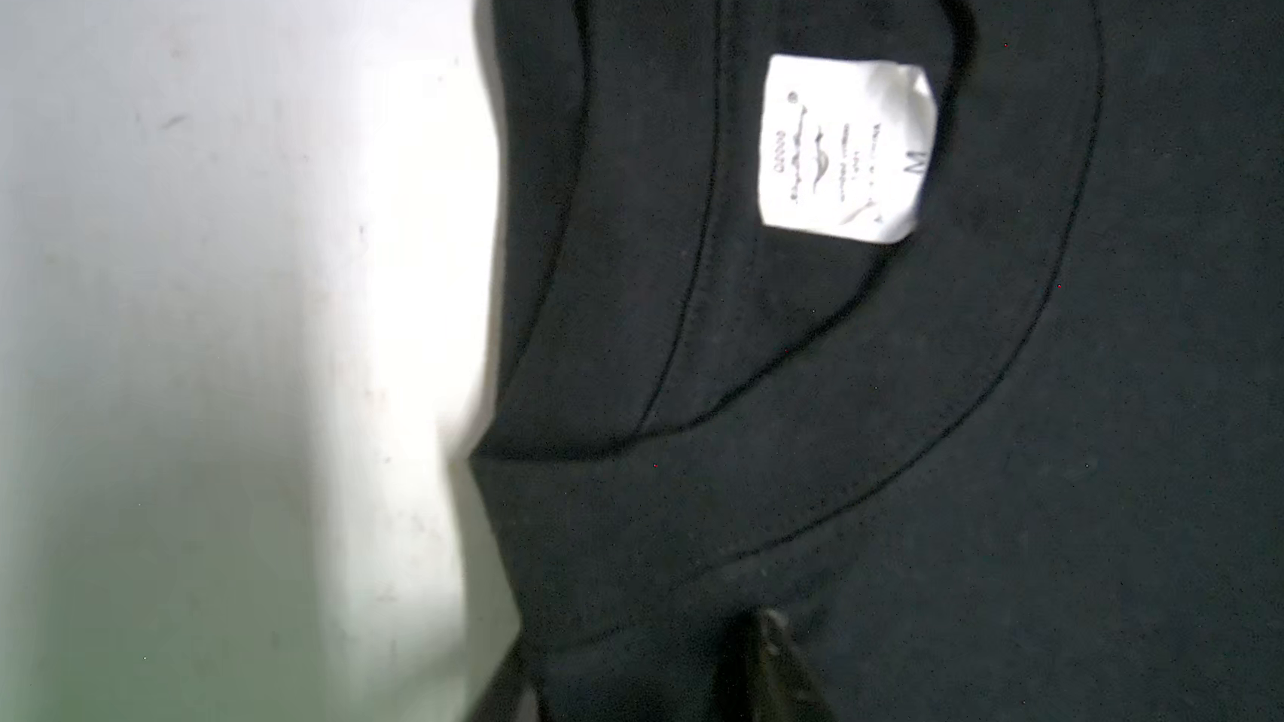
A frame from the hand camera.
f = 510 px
How wide do my fingers need to spread to hold the label (m)? 0.030
Please report the distance between the lens and the label. (in m) 0.089
